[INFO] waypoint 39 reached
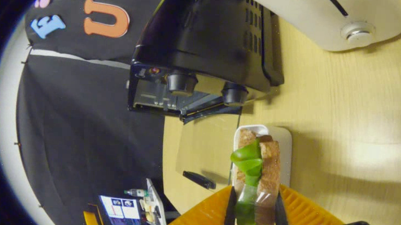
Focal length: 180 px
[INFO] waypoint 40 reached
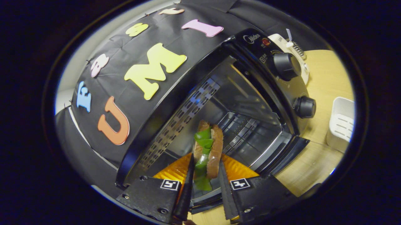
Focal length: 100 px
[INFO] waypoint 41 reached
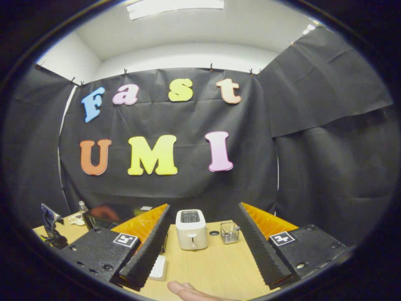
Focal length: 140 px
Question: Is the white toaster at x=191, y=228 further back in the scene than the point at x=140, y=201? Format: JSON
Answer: {"estimate": false}

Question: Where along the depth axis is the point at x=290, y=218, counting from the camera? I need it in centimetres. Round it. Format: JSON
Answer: {"estimate_cm": 65}

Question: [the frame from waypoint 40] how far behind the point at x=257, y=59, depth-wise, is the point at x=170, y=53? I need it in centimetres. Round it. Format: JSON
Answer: {"estimate_cm": 41}

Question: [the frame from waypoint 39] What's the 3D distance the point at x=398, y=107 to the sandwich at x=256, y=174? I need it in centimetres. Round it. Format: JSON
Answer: {"estimate_cm": 16}

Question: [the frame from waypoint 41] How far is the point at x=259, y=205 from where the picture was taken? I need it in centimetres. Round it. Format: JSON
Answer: {"estimate_cm": 87}

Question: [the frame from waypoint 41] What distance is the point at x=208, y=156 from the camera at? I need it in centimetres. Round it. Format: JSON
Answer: {"estimate_cm": 91}

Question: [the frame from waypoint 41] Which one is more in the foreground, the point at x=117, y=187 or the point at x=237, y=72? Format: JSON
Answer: {"estimate": "point at x=117, y=187"}

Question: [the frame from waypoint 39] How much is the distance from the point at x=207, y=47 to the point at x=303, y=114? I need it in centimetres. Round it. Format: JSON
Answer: {"estimate_cm": 15}

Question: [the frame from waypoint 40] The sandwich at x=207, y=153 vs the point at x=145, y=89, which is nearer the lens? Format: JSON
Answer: {"estimate": "sandwich at x=207, y=153"}

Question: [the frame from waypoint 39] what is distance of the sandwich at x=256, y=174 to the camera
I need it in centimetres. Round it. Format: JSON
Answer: {"estimate_cm": 11}

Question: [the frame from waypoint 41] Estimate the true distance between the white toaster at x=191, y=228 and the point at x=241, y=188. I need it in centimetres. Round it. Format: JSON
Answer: {"estimate_cm": 56}

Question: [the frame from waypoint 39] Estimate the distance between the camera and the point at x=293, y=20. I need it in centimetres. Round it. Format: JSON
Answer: {"estimate_cm": 13}

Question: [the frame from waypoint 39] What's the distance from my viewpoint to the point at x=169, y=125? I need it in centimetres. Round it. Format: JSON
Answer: {"estimate_cm": 80}

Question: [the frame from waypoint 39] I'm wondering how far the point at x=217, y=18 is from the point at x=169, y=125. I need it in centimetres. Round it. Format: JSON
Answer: {"estimate_cm": 65}

